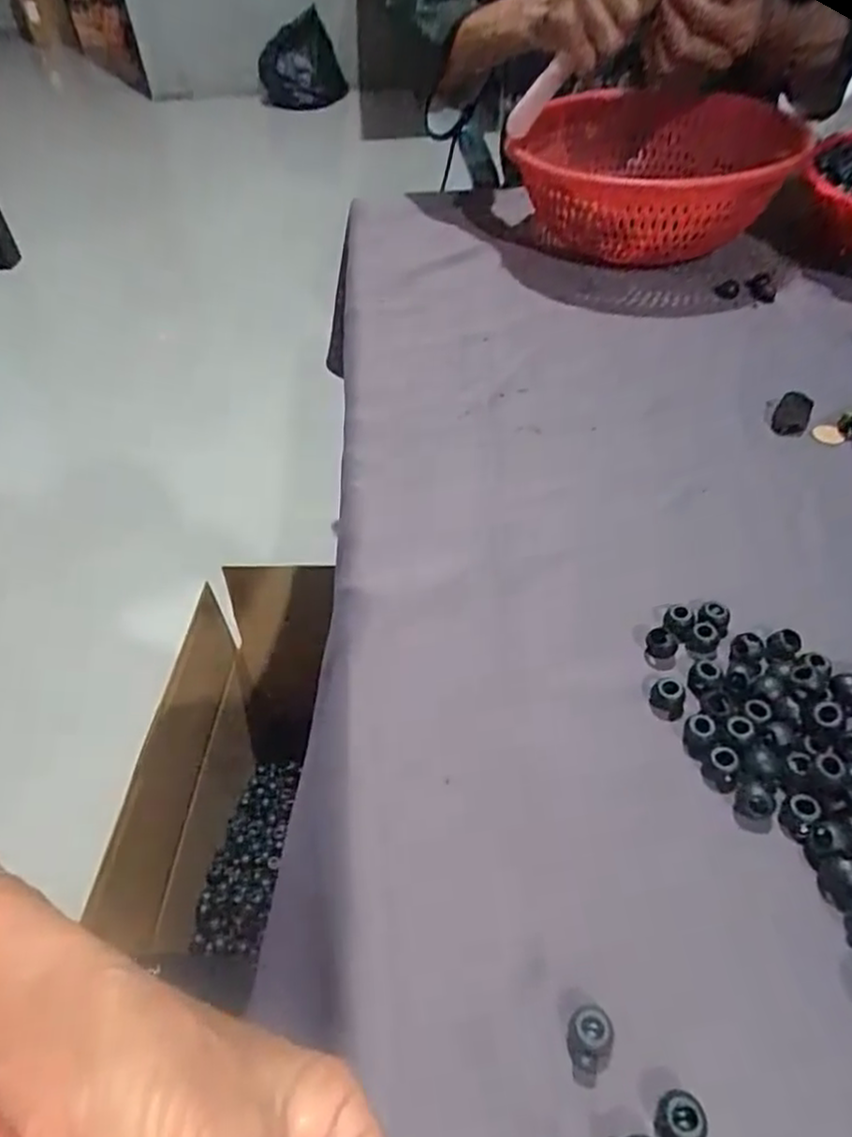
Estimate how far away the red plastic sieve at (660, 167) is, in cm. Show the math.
Edges: (506, 146), (813, 146)
Actual size ~ 29.2 cm
Size in the image = 813 - 506 = 307 px
Focal length ~ 710 px
Depth = focal length * actual size / size in the image = 710 * 29.2 / 307 = 67.5 cm
